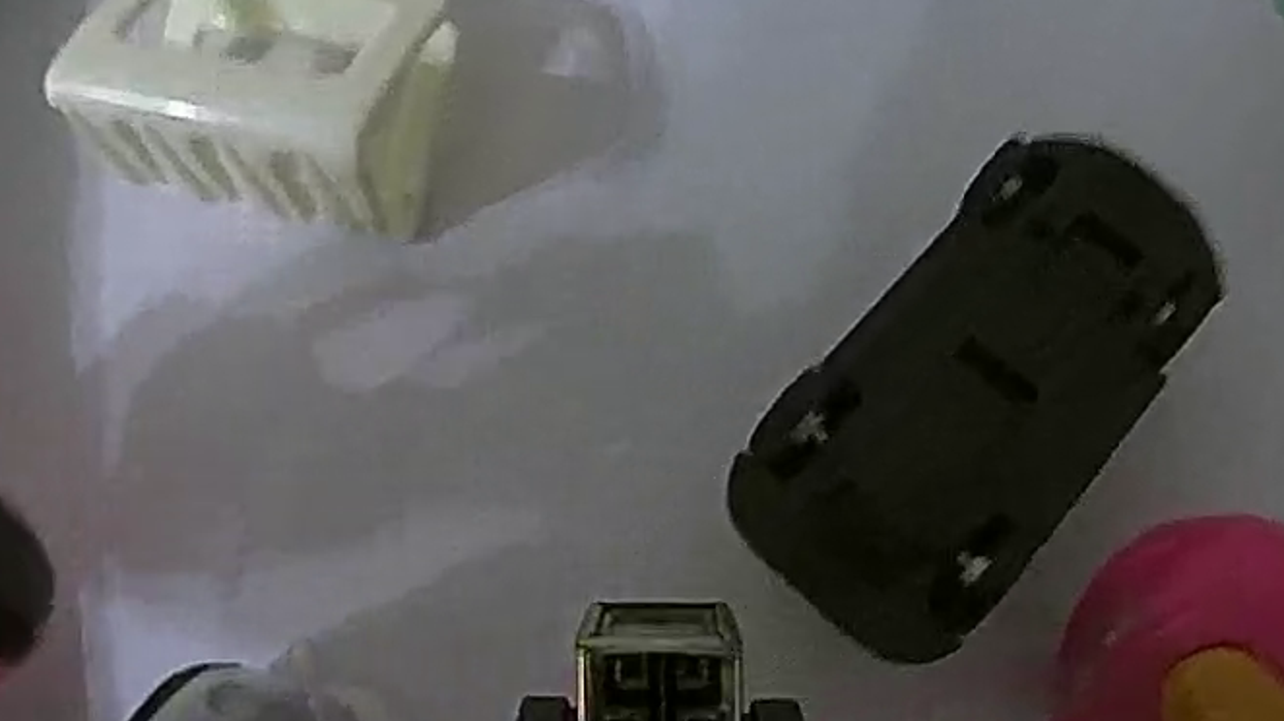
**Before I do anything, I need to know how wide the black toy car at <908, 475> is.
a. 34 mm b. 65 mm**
a. 34 mm

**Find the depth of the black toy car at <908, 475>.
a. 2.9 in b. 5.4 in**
b. 5.4 in

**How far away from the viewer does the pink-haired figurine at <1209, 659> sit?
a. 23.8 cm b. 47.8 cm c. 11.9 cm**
c. 11.9 cm

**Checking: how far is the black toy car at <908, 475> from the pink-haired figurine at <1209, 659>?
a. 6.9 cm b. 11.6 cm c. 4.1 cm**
c. 4.1 cm

